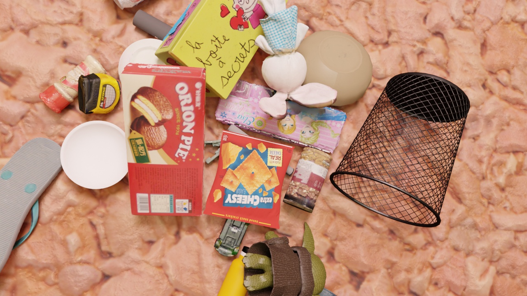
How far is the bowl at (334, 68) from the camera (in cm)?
67.8
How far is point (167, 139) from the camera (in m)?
0.550
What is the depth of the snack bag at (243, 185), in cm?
64.3
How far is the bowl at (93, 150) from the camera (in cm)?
62.5
